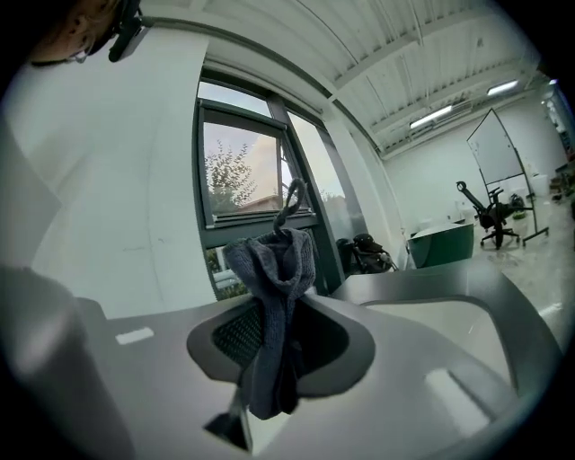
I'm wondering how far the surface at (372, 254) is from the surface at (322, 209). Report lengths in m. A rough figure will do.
0.71
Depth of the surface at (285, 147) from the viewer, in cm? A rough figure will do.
104
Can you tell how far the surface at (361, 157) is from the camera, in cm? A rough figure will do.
148
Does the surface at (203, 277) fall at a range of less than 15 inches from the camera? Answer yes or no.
Yes
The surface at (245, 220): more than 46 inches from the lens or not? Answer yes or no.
No
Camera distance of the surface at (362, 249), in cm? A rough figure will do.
122
